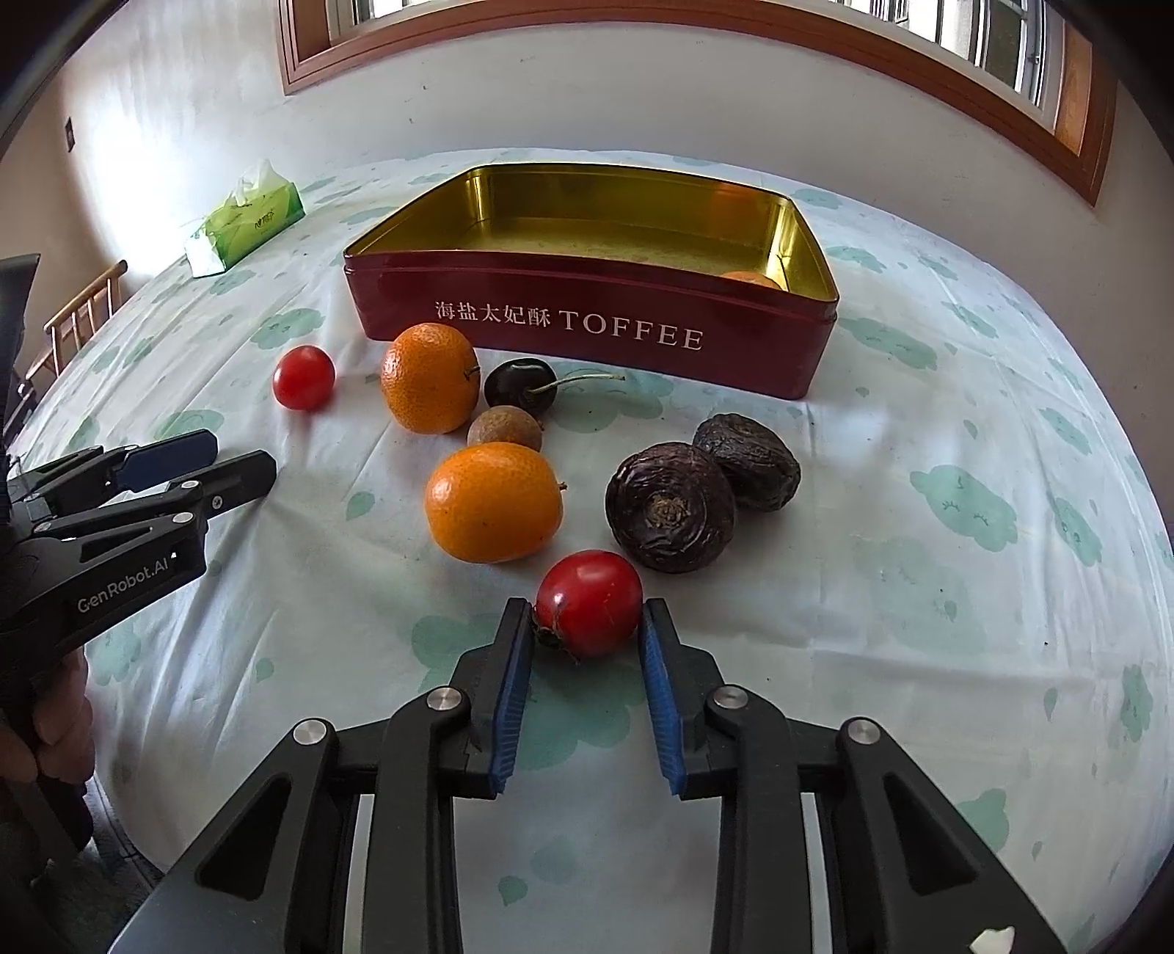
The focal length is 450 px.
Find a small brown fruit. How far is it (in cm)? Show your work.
Position in the image: (503, 422)
Opposite edges: (473, 424), (541, 429)
Apparent size = √((541 − 473)² + (429 − 424)²) = 68 px
True size ≈ 2.3 cm
Distance from the camera = focal length × true size ÷ apparent size = 450 × 2.3 ÷ 68 = 15.2 cm
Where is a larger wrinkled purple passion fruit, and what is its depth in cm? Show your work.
Position in the image: (670, 505)
Opposite edges: (642, 451), (700, 567)
Apparent size = √((700 − 642)² + (567 − 451)²) = 130 px
True size ≈ 3.7 cm
Distance from the camera = focal length × true size ÷ apparent size = 450 × 3.7 ÷ 130 = 12.8 cm
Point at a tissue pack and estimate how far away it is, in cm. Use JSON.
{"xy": [263, 203], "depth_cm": 33.2}
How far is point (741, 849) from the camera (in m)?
0.044
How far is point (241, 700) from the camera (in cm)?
10.6
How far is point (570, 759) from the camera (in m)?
0.105
